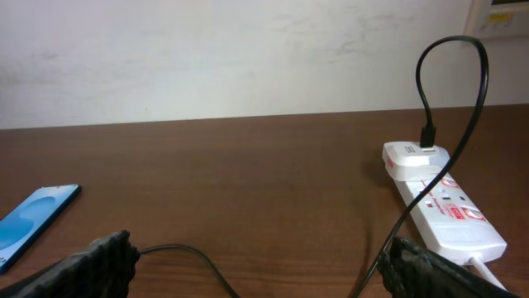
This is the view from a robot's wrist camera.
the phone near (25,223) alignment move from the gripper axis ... Left: 32 centimetres / down: 17 centimetres.
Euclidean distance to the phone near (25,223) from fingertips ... 42 centimetres.
